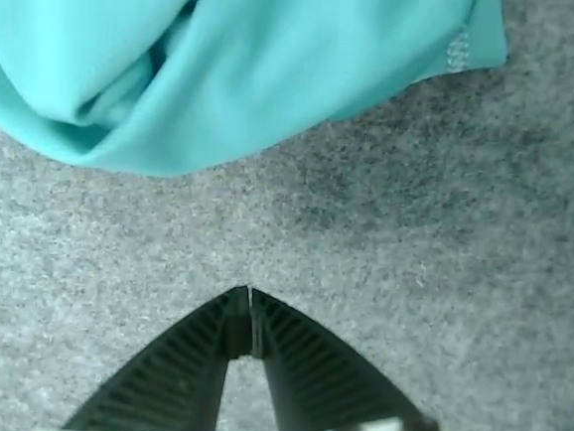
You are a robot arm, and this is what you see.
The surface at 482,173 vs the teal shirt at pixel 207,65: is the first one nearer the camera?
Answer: No.
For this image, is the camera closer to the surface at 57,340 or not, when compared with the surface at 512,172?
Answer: No.
